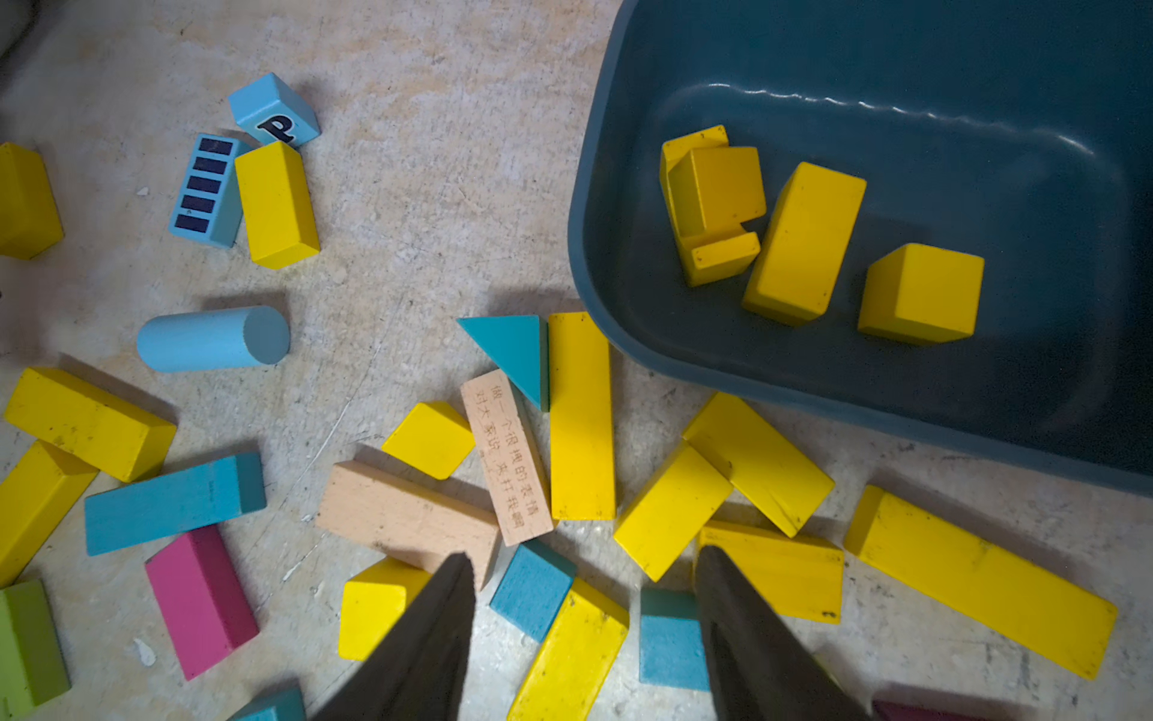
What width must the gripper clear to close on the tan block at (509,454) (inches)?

approximately 1 in

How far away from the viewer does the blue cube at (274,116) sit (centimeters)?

approximately 22 cm

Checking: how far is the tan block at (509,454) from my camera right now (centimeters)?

approximately 19 cm

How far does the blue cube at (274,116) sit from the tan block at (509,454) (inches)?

approximately 8 in

